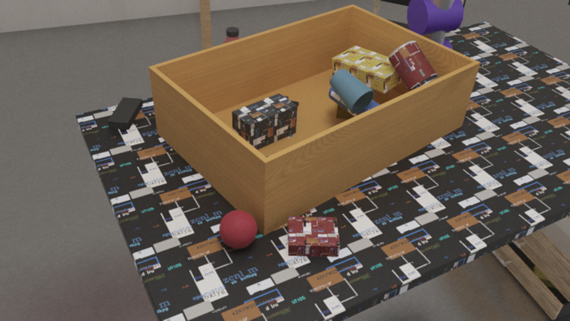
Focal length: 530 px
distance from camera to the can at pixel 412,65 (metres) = 1.21
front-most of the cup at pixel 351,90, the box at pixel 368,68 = cup
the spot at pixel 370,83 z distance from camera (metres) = 1.28
